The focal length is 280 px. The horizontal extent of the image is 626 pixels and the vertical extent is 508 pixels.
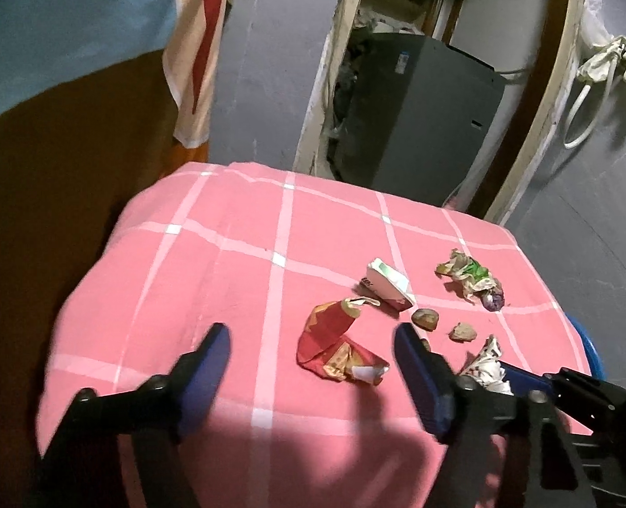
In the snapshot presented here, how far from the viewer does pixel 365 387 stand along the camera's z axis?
0.135m

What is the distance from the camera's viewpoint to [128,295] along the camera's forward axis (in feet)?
0.390

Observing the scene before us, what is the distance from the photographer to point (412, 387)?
3.46 inches

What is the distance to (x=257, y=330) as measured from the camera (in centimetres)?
13.9

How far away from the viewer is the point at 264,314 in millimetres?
148

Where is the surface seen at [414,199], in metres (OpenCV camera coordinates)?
(0.466, -0.250, 1.180)

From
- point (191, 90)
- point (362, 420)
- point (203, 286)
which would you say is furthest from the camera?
point (191, 90)

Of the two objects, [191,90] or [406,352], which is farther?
[191,90]

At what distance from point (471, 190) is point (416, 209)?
0.935 meters

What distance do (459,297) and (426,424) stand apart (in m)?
0.180

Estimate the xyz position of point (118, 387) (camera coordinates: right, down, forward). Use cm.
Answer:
(-8.4, 5.8, 8.5)

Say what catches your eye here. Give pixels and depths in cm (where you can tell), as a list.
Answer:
- crushed red wrapper (335, 348): 13.3 cm
- blue bin (589, 352)

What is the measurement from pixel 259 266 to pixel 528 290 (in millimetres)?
300

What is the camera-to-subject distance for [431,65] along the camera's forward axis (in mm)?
749

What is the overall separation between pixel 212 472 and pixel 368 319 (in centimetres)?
13.1

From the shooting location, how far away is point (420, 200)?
46.63 inches

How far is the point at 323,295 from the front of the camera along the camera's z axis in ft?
0.577

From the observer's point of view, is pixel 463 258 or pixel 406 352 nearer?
pixel 406 352
